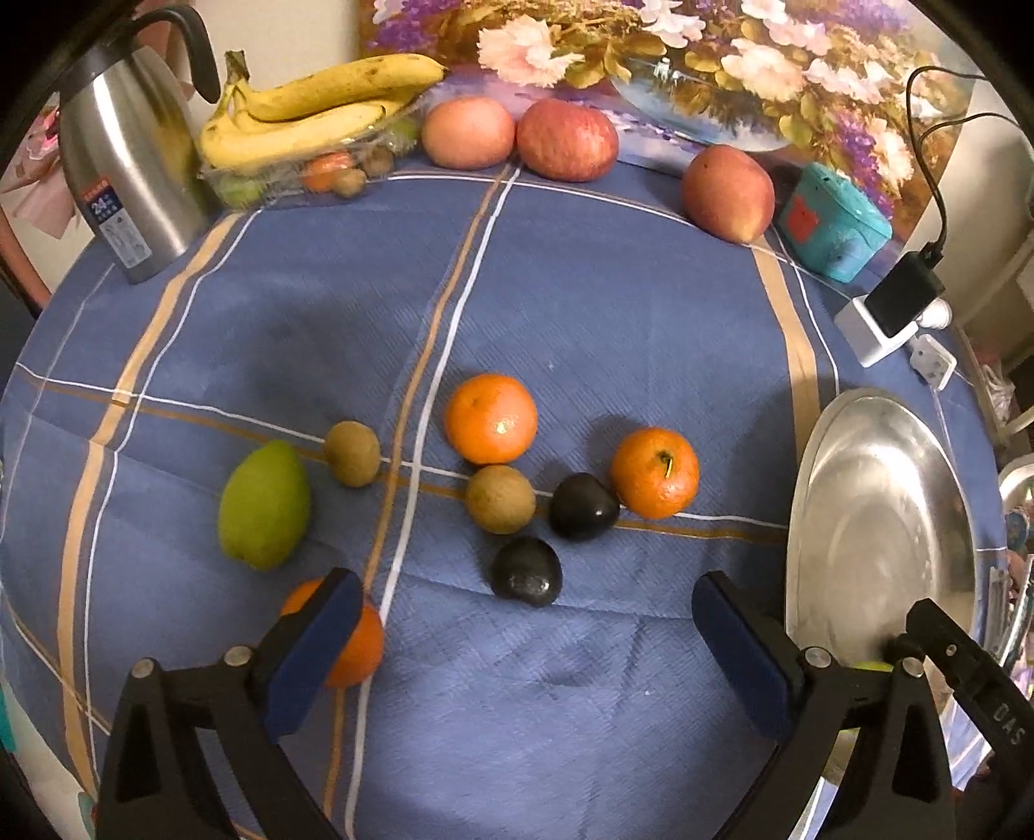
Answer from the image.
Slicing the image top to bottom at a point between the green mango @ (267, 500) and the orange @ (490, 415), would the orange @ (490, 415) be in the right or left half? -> Right.
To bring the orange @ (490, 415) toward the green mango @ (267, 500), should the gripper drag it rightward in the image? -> No.
